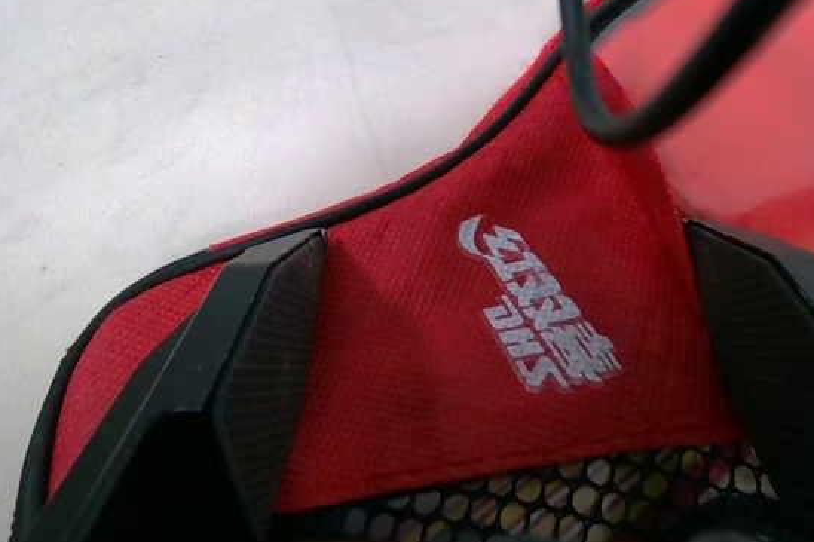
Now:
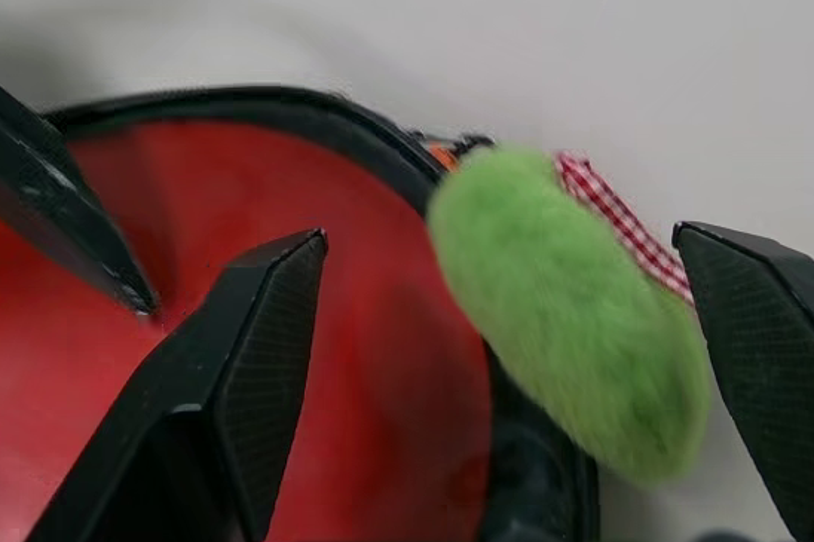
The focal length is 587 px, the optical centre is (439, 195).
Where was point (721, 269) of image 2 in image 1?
on the gripper
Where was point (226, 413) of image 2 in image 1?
on the gripper
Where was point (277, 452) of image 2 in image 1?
on the gripper
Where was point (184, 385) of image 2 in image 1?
on the gripper
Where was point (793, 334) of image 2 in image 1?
on the gripper
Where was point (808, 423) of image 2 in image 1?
on the gripper
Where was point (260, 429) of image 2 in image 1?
on the gripper
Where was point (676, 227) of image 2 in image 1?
on the gripper
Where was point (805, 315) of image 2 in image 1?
on the gripper
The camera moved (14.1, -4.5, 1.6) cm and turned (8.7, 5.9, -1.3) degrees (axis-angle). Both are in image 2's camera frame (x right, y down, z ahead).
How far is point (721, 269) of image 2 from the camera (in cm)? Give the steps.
In image 1: it moves with the camera, so can't triangulate
Estimated depth ~ 8.8 cm
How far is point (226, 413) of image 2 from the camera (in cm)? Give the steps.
In image 1: it moves with the camera, so can't triangulate
Estimated depth ~ 6.2 cm
